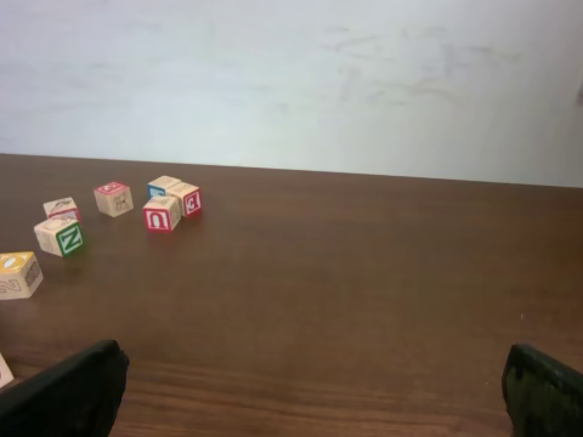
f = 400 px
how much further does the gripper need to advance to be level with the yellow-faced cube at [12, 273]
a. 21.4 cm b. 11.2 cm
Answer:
a. 21.4 cm
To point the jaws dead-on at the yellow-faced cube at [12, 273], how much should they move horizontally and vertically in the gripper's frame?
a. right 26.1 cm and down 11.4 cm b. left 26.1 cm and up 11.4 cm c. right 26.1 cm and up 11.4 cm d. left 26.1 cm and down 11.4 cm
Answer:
d. left 26.1 cm and down 11.4 cm
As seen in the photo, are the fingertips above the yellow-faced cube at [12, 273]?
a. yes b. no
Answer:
b. no
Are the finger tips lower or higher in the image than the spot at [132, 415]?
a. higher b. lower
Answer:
a. higher
